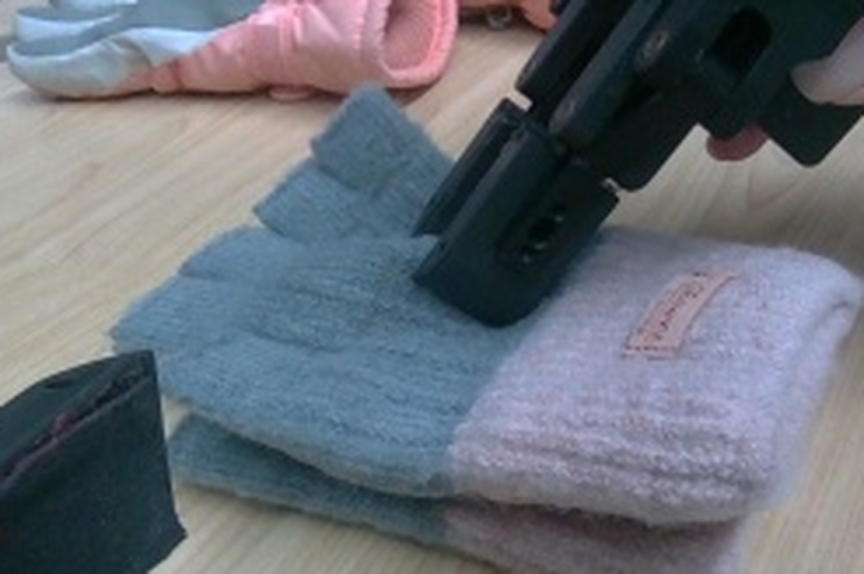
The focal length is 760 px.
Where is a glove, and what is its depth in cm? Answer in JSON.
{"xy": [295, 15], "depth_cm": 29.1}
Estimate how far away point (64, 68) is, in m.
0.32
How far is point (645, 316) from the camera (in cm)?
13.0
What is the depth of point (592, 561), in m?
0.13
